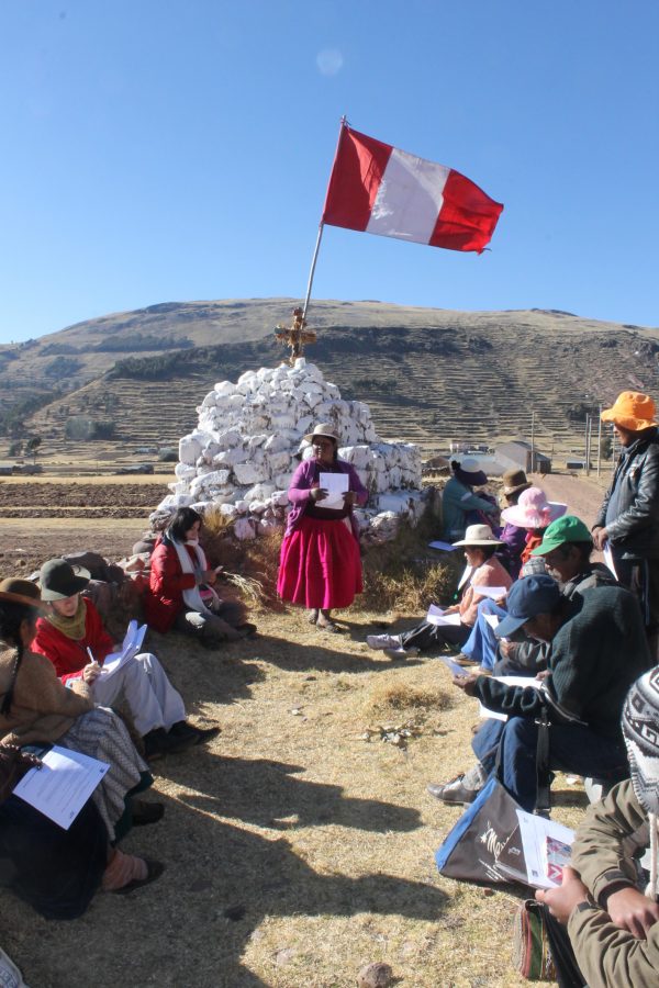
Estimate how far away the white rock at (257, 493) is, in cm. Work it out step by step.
Endpoints: (244, 494), (275, 491)
True size ≈ 32.6 cm
Size in the image = √((275 − 244)² + (494 − 491)²) = 31 px
Focal length ≈ 730 px
Distance from the camera = focal length × true size ÷ size in the image = 730 × 32.6 ÷ 31 = 767.7 cm
